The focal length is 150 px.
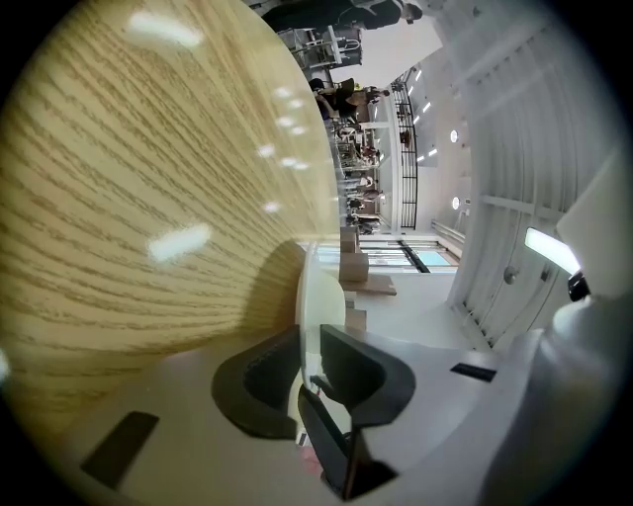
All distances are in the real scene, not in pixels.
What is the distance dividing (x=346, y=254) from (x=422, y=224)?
5549mm

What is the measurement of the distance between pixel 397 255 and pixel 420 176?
395.6 cm

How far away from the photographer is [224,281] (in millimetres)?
69

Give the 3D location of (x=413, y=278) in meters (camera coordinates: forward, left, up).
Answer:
(3.012, -2.299, -0.566)

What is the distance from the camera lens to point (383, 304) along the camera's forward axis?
2504 mm

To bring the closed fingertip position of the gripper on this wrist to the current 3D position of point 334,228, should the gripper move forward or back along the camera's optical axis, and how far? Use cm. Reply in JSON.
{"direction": "forward", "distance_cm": 23.4}

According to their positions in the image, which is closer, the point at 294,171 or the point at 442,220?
the point at 294,171

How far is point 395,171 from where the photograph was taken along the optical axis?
548.6 centimetres

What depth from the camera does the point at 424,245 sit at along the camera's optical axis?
203.75 inches

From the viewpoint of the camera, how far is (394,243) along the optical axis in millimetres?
5419

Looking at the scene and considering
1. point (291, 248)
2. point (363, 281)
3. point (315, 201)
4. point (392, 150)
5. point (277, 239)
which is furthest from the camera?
point (392, 150)

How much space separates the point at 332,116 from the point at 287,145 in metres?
2.271

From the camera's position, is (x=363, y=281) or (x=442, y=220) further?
(x=442, y=220)

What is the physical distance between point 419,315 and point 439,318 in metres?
0.354

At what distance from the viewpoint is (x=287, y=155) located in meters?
0.118

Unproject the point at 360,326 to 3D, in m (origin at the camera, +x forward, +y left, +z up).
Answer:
(2.177, -0.754, -1.164)

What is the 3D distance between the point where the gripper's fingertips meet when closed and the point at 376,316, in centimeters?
264.7

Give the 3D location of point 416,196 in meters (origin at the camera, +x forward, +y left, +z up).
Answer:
(5.606, -4.594, 2.540)

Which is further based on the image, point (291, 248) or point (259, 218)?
point (291, 248)

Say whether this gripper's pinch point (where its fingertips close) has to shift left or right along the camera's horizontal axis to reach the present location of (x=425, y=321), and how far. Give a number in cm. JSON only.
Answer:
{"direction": "right", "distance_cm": 186.0}

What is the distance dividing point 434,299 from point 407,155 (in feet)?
19.805

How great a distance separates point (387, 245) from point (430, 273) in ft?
7.975

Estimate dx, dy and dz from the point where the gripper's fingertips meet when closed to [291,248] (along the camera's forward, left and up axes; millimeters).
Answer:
(34, 29, 58)

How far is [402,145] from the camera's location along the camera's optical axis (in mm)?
5038

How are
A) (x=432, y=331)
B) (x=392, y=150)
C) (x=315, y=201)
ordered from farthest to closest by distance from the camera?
(x=392, y=150) → (x=432, y=331) → (x=315, y=201)

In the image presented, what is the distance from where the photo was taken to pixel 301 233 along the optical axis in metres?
0.160

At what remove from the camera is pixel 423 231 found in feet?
19.100
